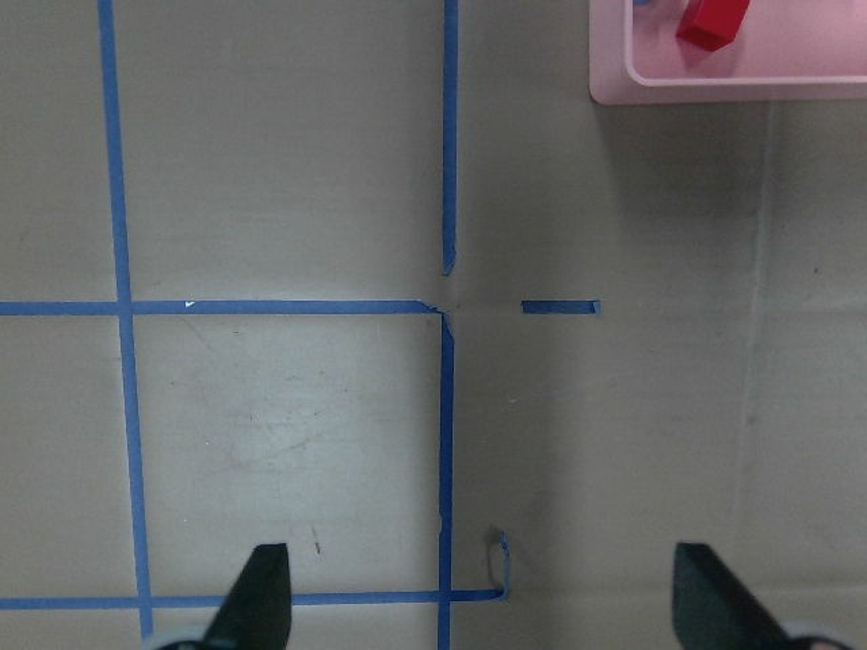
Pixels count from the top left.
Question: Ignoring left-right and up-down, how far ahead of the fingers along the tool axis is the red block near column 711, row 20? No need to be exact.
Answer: The approach-axis offset between the TCP and the red block near column 711, row 20 is 30 cm.

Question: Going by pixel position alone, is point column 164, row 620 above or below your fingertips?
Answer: Point column 164, row 620 appears below the fingertips in the image.

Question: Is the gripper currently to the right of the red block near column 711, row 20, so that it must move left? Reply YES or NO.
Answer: NO

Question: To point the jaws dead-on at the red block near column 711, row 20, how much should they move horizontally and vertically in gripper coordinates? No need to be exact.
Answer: To line the gripper up with the red block near column 711, row 20 in its own frame, it should move 17 cm to the right and 24 cm up.

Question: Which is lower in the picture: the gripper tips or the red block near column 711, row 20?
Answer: The gripper tips are lower in the picture.

